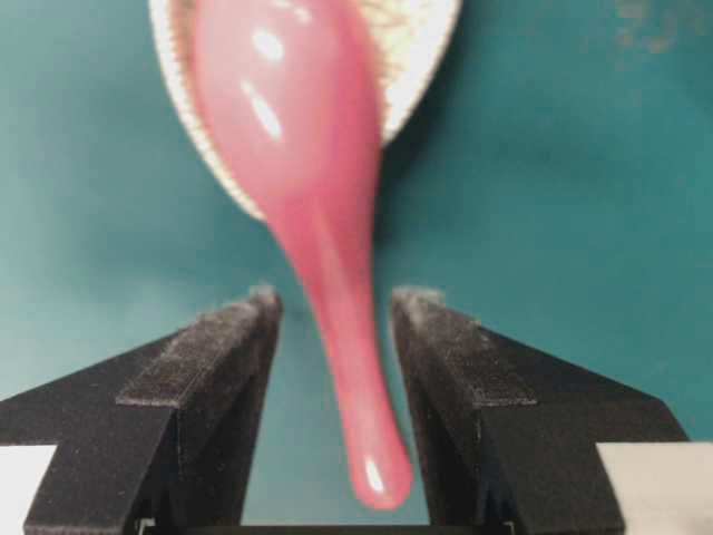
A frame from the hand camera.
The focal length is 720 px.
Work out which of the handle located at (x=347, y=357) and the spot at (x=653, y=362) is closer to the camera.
handle located at (x=347, y=357)
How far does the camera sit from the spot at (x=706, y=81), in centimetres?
20.2
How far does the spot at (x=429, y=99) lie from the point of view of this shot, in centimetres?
18.8
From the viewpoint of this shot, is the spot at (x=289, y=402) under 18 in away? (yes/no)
Yes.
